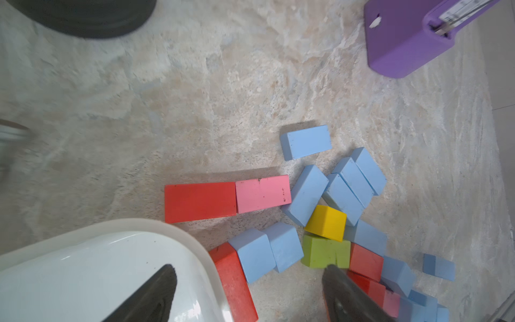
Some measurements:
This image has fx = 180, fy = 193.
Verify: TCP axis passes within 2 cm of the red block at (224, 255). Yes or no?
No
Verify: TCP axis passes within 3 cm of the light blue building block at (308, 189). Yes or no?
No
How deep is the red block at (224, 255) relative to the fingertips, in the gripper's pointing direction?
1.5 in
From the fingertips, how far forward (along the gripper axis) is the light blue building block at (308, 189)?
3.9 in
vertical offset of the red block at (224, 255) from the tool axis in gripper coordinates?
1.4 in down
